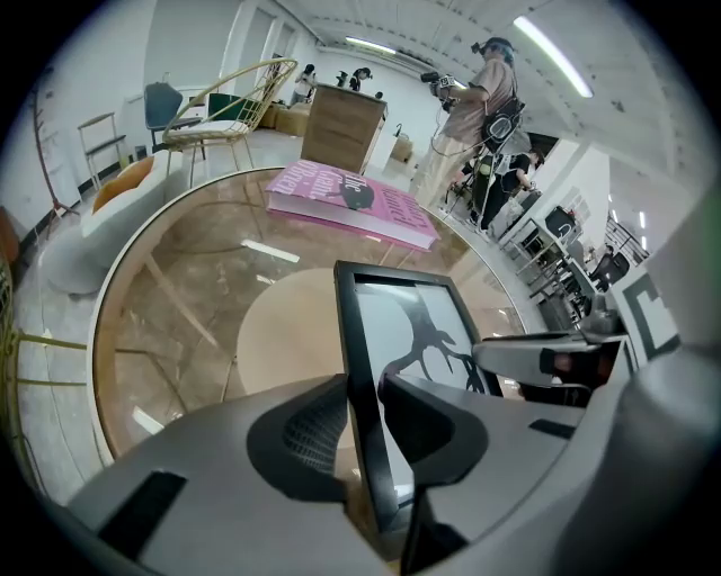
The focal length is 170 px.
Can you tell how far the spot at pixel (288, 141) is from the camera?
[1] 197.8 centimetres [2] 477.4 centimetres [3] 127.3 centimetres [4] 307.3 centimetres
[1] 197.8 centimetres

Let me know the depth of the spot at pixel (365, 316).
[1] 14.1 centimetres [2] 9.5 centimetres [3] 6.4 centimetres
[1] 14.1 centimetres

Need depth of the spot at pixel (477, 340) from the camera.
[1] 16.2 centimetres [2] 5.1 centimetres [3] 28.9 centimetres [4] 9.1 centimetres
[1] 16.2 centimetres

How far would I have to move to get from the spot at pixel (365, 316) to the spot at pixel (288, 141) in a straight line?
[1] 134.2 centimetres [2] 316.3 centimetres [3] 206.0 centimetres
[2] 316.3 centimetres

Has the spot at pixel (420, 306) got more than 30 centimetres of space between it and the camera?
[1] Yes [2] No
[2] No

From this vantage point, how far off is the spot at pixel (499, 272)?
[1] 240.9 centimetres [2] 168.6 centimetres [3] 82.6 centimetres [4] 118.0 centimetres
[2] 168.6 centimetres

